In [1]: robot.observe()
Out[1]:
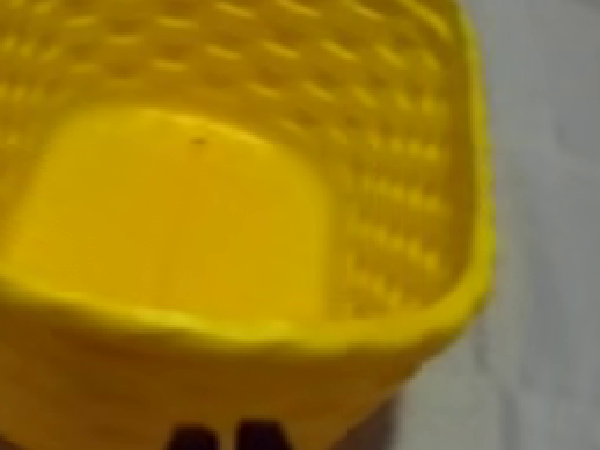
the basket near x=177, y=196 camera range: 14.8 in.
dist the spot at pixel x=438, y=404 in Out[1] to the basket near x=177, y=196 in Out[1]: 5.4 in.
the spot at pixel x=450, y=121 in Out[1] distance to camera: 12.6 in.
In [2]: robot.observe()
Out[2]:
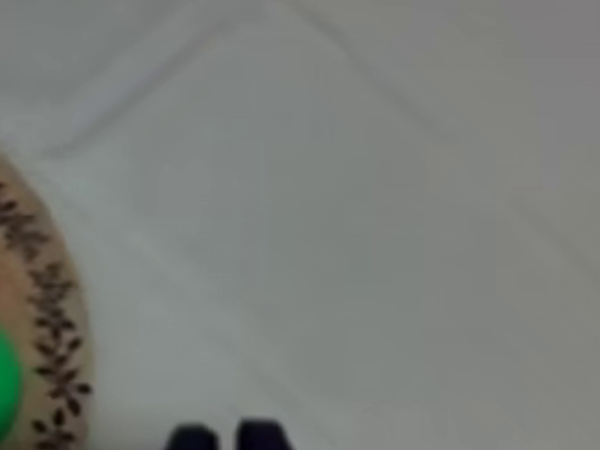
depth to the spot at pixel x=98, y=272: 17.4 in.
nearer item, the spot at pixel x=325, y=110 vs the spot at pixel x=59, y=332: The spot at pixel x=59, y=332.
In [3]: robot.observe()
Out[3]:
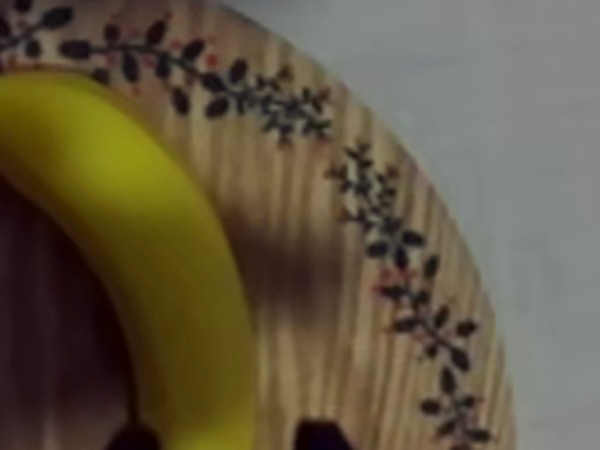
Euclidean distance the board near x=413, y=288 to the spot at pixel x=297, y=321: 1.4 in.
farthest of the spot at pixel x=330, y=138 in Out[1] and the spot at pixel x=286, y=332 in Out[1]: The spot at pixel x=330, y=138 in Out[1].
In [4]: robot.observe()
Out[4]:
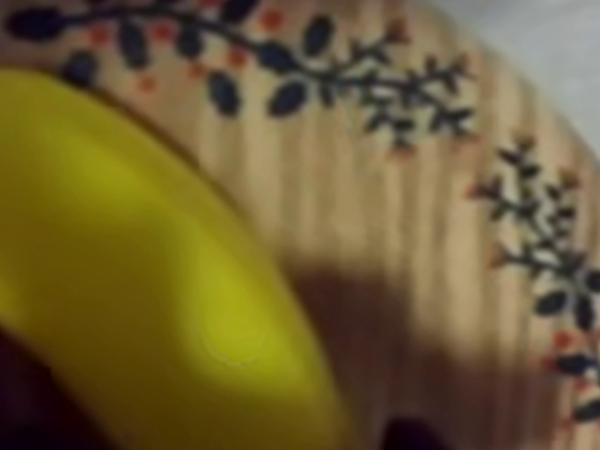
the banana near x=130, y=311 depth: 4.6 in.
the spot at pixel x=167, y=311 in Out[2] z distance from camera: 17.5 in.
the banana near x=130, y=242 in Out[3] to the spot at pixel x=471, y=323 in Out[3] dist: 4.5 in.
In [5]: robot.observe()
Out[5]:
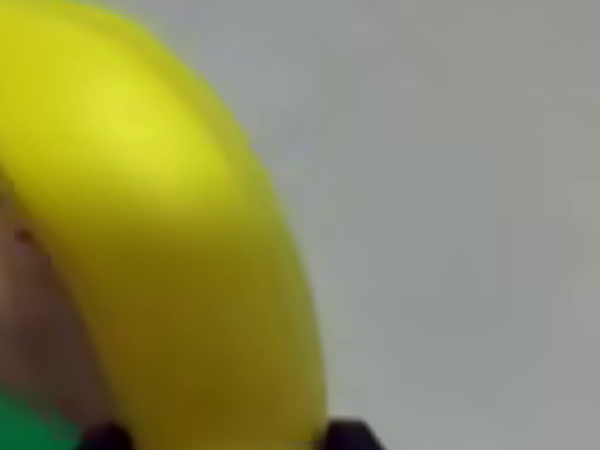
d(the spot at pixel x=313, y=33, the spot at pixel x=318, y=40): 0.2 in.
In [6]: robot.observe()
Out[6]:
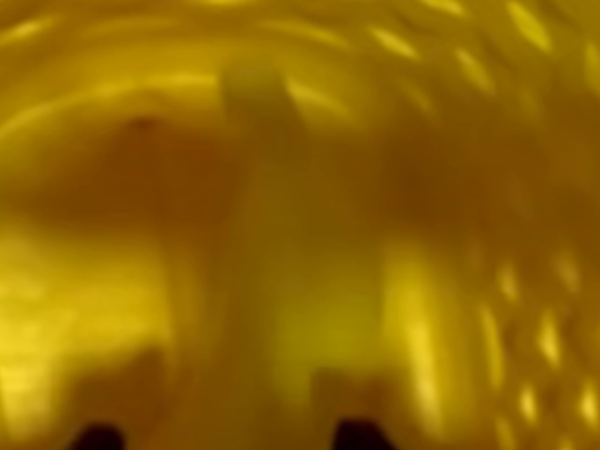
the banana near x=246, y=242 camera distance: 8.4 in.
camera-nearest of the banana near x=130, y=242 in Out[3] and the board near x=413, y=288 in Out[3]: The banana.
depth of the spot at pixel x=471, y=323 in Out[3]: 10.5 in.
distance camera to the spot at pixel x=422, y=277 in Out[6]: 8.4 in.
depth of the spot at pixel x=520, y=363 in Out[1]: 14.3 in.
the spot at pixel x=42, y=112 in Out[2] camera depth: 18.6 in.
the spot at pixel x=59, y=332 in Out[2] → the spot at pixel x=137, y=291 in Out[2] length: 2.0 in.
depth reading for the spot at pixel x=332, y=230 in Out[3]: 9.9 in.
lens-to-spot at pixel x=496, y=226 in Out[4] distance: 6.1 in.
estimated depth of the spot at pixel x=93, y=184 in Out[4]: 4.5 in.
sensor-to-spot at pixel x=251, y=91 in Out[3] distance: 9.5 in.
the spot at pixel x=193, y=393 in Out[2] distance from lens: 16.9 in.
